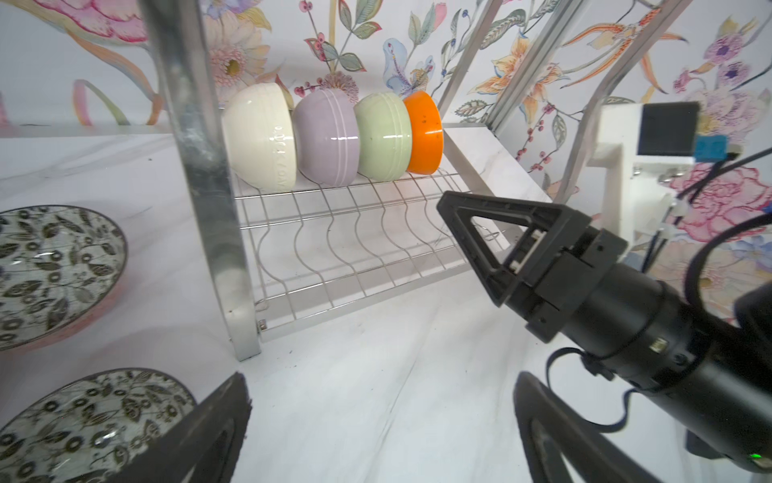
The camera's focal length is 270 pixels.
To place the orange bowl at 422,109 at the small bowl at 258,135, the robot would have to move it horizontally to the left in the image.
Horizontally, the gripper falls on this side of the dish rack at 339,245 in the photo: right
The gripper lines up with the lilac bowl at 325,128 by moving to the left.
Gripper direction (vertical, image) to get away from the lilac bowl at 325,128: down.
